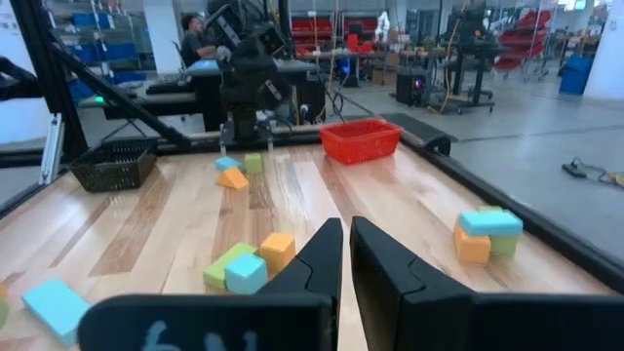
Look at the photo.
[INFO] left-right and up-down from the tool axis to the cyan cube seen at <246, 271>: 8.0 cm left; 13.8 cm down
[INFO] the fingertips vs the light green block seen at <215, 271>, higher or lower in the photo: higher
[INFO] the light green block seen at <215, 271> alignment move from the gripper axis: 11.6 cm left; 15.2 cm down
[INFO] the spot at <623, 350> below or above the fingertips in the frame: below
